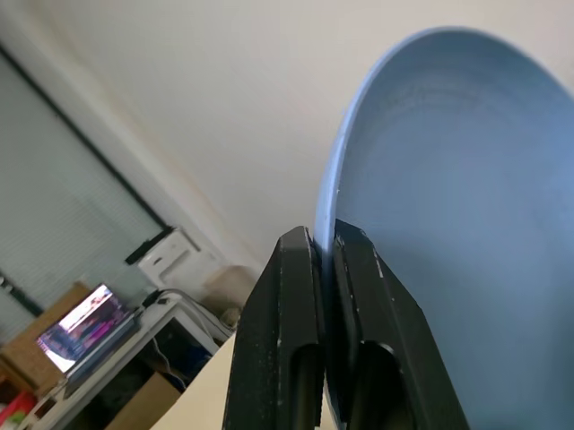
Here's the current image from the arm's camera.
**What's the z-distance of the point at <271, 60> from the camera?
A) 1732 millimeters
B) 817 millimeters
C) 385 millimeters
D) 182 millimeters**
B)

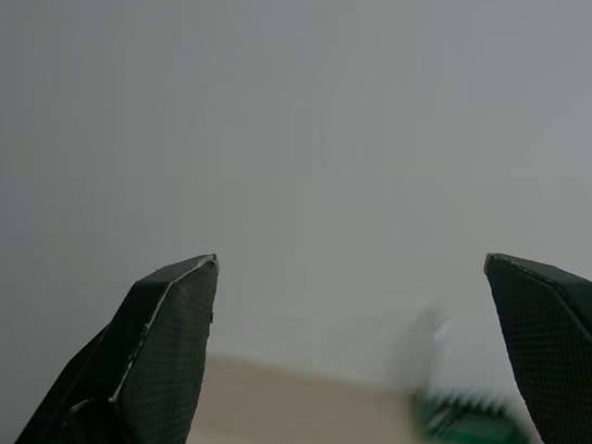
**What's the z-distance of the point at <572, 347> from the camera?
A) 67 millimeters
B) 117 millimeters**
A)

